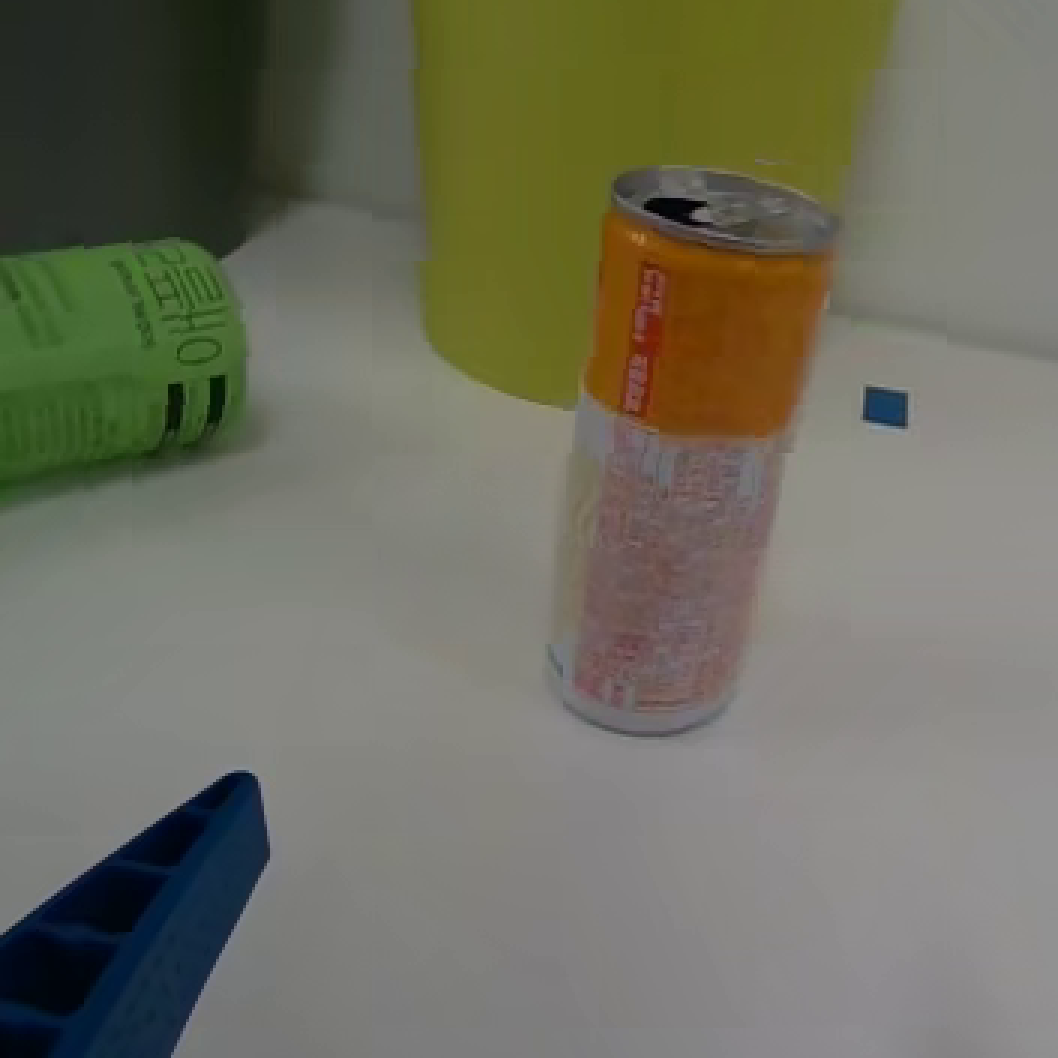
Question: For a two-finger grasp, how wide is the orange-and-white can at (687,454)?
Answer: Around 5 centimeters, I'd say.

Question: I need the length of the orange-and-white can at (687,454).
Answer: Estimated 14 centimeters.

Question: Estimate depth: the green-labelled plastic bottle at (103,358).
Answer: Around 33 centimeters.

